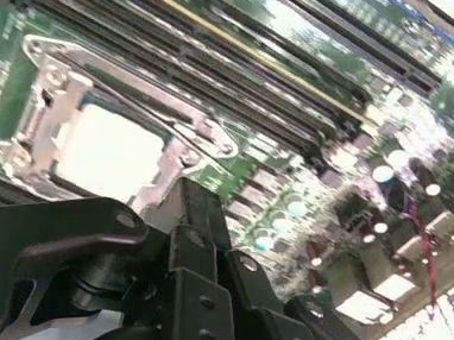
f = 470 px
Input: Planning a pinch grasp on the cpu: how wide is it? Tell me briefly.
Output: 45 millimeters or so.
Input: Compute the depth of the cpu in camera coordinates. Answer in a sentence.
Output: It's 215 millimeters away.
